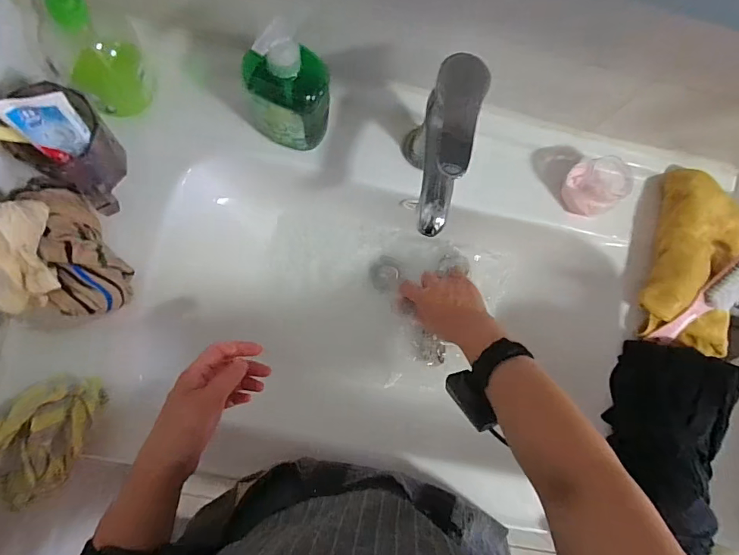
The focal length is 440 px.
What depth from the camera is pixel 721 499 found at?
114.0 cm

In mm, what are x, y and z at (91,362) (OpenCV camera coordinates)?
(-295, 91, 465)

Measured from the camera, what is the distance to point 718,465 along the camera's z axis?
1155 millimetres

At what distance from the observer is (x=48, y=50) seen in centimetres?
42.5

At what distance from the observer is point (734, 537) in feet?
3.619

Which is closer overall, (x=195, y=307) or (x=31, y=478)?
(x=31, y=478)

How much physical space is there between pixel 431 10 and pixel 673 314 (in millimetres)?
442

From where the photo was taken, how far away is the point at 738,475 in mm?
1094

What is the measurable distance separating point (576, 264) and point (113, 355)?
1.840 ft

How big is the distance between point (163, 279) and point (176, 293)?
2.3cm

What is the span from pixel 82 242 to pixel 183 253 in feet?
0.370

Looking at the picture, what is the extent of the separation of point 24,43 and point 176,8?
0.147 meters

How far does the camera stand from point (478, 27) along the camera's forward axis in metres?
0.486

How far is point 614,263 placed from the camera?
0.569 meters

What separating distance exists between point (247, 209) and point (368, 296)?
0.681 ft

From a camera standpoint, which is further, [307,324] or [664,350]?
[307,324]

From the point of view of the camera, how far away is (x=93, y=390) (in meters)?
0.428

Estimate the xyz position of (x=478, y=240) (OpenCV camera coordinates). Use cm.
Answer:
(16.0, -5.3, 64.8)

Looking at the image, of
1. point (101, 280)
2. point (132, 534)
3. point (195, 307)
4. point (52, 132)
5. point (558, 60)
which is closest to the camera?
point (132, 534)

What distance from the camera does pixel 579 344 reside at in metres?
0.572

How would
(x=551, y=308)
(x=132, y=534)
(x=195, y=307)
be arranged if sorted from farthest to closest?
(x=551, y=308) → (x=195, y=307) → (x=132, y=534)

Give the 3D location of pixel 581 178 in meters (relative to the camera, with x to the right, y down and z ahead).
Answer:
(0.245, -0.114, 0.516)

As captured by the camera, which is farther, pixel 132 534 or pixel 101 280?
pixel 101 280
